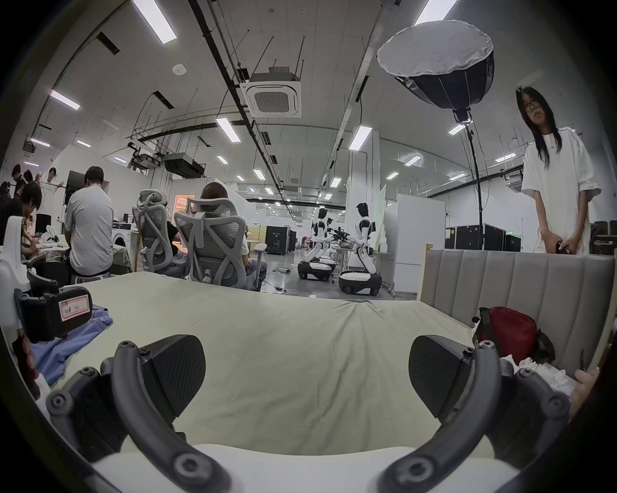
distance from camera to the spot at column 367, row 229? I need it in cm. 279.7
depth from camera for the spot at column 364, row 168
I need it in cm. 574.6
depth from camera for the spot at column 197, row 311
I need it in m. 0.615
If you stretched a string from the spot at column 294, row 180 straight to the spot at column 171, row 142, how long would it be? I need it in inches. 226.4
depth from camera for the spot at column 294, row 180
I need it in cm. 819.1
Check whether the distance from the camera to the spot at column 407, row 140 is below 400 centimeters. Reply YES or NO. NO
